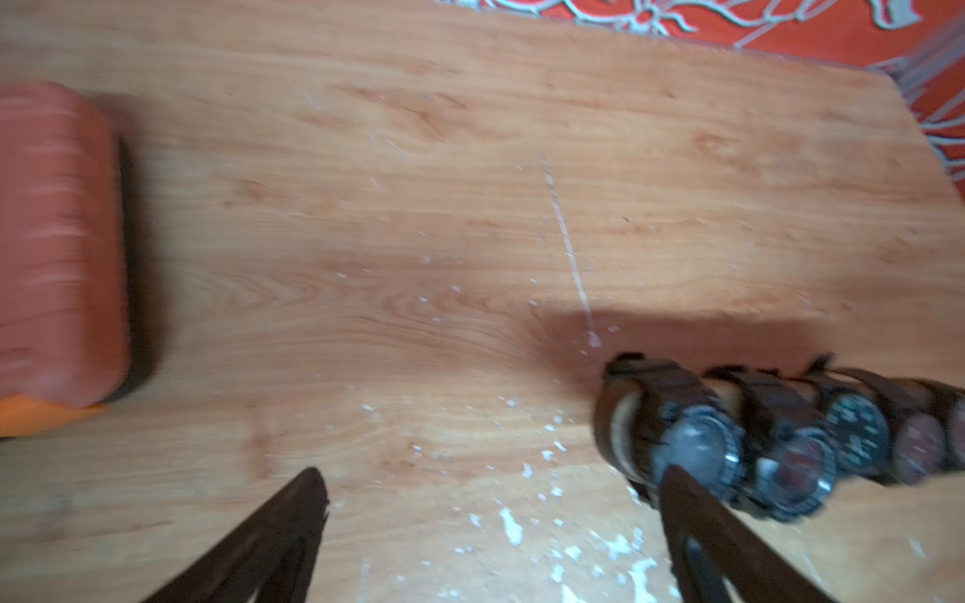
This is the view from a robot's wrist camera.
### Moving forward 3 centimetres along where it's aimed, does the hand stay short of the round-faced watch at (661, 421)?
yes

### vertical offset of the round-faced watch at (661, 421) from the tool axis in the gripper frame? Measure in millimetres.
down by 35

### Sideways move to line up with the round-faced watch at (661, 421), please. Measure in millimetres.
right by 82

